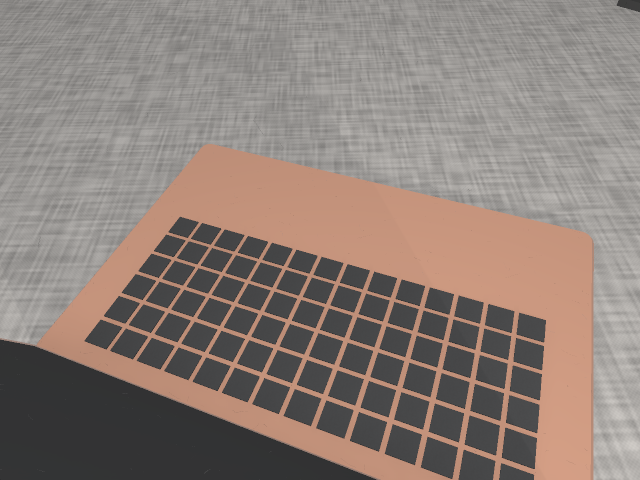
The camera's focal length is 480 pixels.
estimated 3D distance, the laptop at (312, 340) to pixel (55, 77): 43.1 cm
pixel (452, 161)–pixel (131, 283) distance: 27.8 cm
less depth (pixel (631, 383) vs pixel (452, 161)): pixel (631, 383)
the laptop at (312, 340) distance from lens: 29.1 cm
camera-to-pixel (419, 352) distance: 28.3 cm
